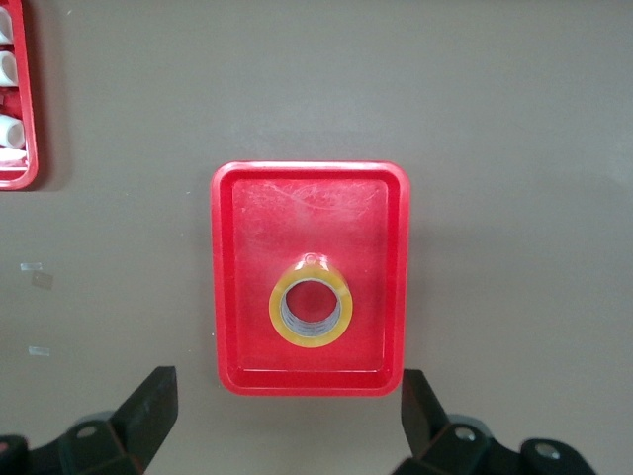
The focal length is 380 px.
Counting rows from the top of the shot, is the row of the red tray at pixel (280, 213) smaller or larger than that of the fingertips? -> Smaller
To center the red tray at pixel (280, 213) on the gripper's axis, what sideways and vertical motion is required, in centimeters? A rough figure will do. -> 4 centimeters to the left, 5 centimeters up
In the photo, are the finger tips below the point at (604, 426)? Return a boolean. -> False
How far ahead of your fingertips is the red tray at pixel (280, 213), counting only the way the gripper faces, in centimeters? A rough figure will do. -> 39 centimeters
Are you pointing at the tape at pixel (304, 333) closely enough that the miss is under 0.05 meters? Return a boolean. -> False
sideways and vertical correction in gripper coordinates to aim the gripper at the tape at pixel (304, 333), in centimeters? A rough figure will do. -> 1 centimeter to the left, 11 centimeters down
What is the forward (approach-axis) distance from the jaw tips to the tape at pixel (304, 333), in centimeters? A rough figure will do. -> 35 centimeters
